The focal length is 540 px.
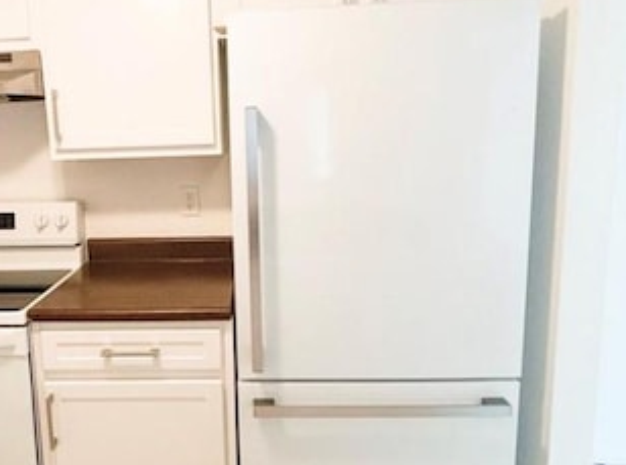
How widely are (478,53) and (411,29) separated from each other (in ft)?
0.60

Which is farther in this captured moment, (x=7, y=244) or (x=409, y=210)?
(x=7, y=244)

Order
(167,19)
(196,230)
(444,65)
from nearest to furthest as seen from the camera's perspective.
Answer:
(444,65) < (167,19) < (196,230)

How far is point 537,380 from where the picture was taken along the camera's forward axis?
1.77 m

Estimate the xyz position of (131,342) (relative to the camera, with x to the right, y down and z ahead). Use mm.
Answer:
(-579, 339, 1641)

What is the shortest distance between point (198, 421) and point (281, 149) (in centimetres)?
90

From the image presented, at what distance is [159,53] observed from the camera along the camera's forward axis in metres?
1.75

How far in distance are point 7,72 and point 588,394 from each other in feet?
6.75

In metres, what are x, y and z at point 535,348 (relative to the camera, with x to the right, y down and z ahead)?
(0.63, 0.33, 1.78)

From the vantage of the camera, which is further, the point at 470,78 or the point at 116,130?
the point at 116,130

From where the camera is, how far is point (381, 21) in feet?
4.61

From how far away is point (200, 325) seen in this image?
1654 millimetres

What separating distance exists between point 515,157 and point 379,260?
17.4 inches

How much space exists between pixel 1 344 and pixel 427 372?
4.12 feet

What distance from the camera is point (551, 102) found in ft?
5.33

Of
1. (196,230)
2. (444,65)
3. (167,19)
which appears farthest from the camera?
(196,230)

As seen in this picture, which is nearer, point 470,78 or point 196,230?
point 470,78

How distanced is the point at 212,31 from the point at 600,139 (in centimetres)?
118

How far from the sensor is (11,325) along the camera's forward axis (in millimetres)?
1534

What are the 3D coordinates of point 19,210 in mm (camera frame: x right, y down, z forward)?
(-1191, -90, 2002)

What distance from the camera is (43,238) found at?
6.65ft

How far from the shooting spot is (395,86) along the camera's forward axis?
1442 mm

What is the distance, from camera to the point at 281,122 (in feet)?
4.68
